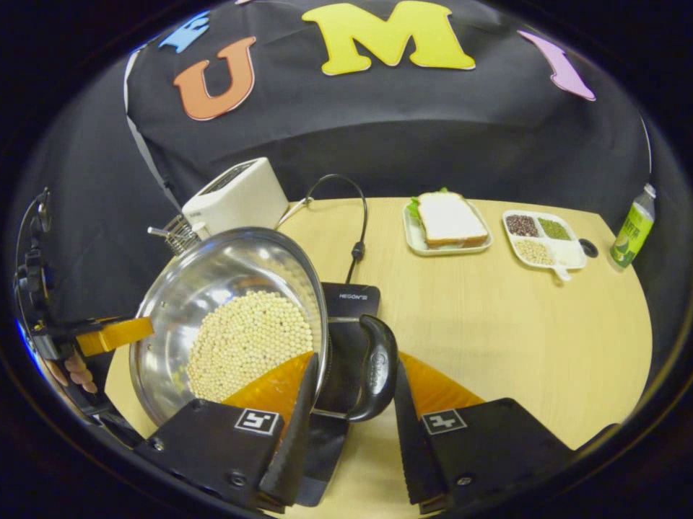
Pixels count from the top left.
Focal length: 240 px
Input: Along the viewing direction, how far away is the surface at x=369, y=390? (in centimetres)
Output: I'd say 10.6 cm.
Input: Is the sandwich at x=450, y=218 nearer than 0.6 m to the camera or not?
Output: yes
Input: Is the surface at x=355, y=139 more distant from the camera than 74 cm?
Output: no
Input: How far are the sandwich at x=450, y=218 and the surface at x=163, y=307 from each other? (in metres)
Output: approx 0.458 m
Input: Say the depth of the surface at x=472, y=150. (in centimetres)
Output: 44.9 cm, roughly.
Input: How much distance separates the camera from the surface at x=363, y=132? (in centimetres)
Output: Around 48.2 cm.
